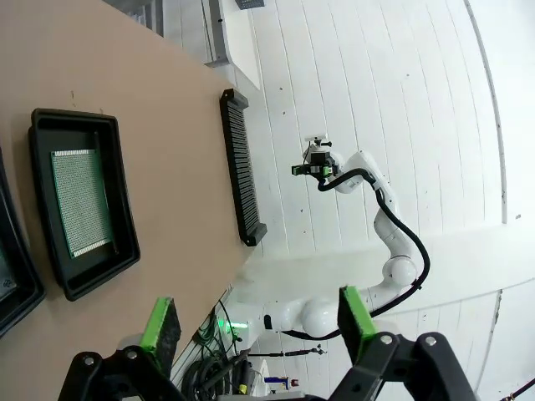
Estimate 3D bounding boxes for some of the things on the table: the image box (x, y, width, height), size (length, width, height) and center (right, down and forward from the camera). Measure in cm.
- black plastic tray: [29, 109, 111, 192], [18.9, 13.0, 2.7], [-20.5, -0.3, 29.2] cm

